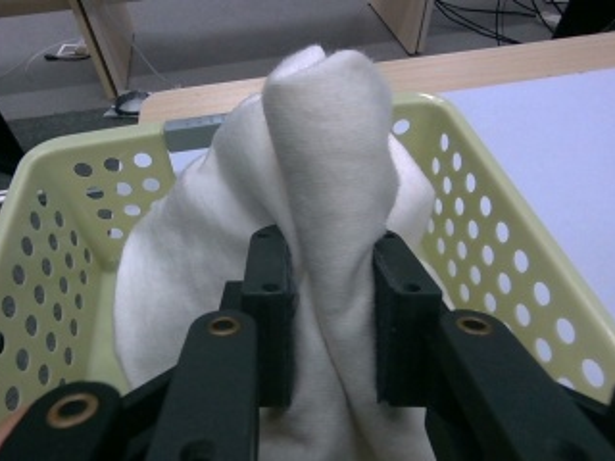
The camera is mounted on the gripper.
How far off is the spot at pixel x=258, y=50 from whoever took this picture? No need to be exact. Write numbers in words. One thousand eight hundred thirteen millimetres
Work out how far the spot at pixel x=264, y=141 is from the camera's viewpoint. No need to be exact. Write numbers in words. Ninety-eight millimetres
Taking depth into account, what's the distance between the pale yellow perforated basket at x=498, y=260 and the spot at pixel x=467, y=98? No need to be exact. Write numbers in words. Two hundred twenty-six millimetres
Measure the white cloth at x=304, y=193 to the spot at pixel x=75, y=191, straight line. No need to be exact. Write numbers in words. One hundred seventy-three millimetres
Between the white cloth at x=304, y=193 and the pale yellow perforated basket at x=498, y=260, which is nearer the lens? The white cloth
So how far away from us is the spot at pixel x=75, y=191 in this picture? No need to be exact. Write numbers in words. Two hundred eleven millimetres
